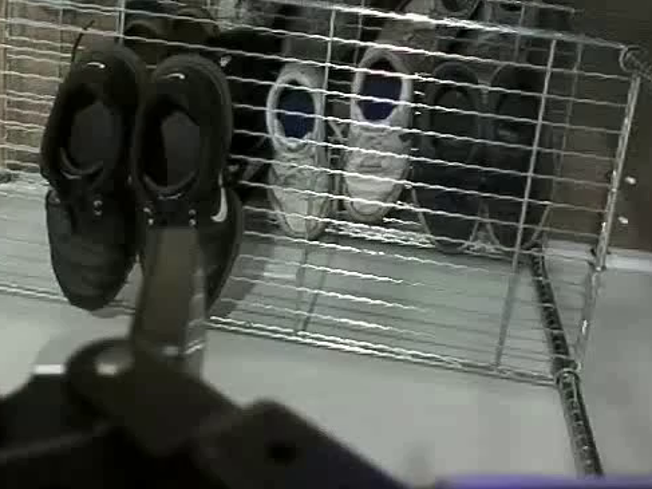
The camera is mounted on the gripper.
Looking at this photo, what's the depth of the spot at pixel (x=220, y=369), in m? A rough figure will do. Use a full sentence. Seen from the camera, the spot at pixel (x=220, y=369) lies at a depth of 1.21 m.
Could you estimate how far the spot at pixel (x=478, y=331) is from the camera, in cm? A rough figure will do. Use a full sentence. The estimated depth of the spot at pixel (x=478, y=331) from the camera is 137 cm.
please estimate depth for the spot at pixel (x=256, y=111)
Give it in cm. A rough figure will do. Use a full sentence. The z-distance from the camera to the spot at pixel (x=256, y=111) is 153 cm.
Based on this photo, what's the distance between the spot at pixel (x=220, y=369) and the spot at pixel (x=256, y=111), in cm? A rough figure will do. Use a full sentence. The Euclidean distance from the spot at pixel (x=220, y=369) to the spot at pixel (x=256, y=111) measures 48 cm.
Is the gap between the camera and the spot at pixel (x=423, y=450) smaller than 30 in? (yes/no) no
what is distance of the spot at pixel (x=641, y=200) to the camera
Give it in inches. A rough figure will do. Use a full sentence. In camera coordinates, the spot at pixel (x=641, y=200) has a depth of 69 in.
